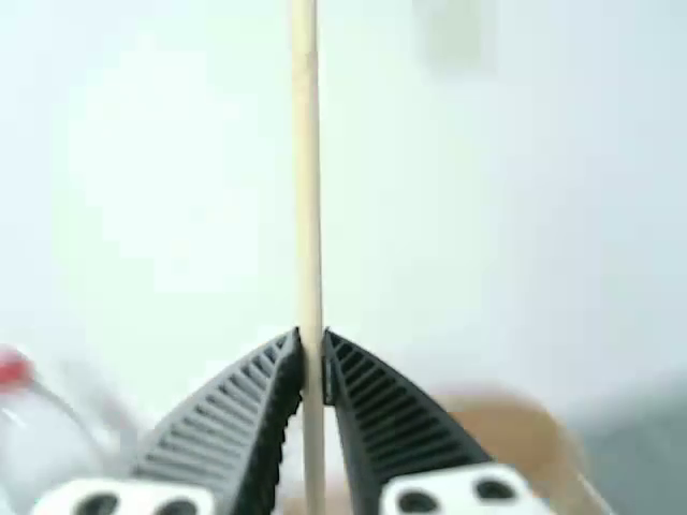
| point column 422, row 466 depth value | 8.0cm |
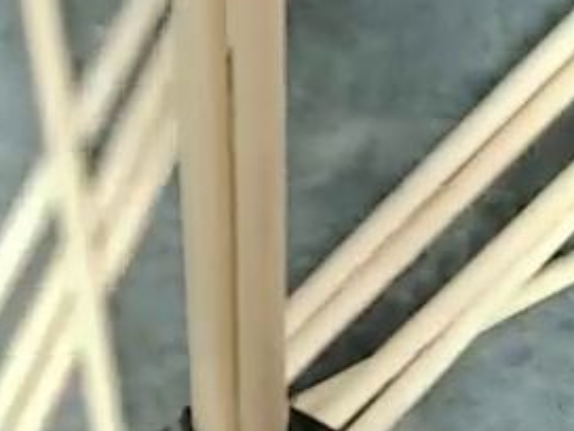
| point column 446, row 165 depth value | 18.4cm |
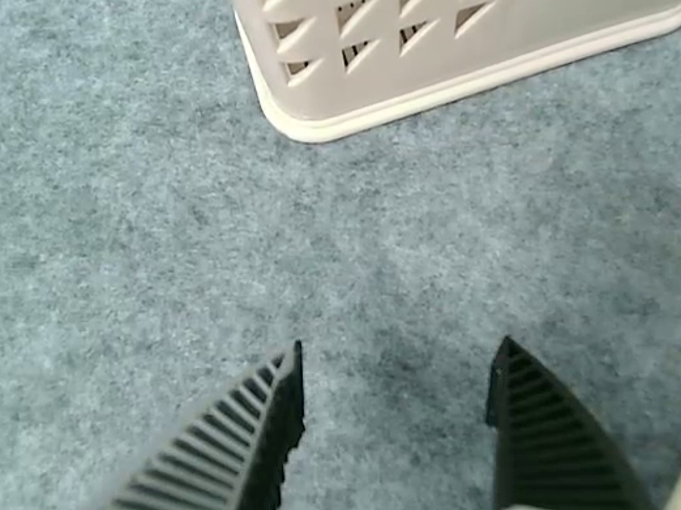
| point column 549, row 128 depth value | 16.8cm |
